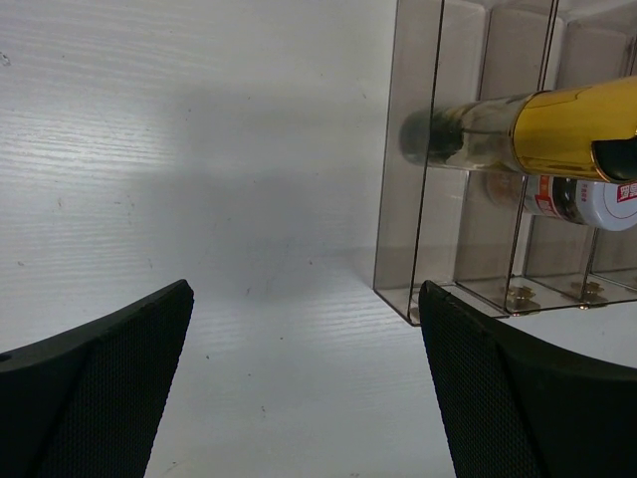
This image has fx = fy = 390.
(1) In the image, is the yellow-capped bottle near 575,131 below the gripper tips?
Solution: no
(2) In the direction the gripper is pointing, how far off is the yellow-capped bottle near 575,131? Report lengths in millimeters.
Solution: 54
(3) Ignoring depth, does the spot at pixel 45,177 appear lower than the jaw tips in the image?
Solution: no
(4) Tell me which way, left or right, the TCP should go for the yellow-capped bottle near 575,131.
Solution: right
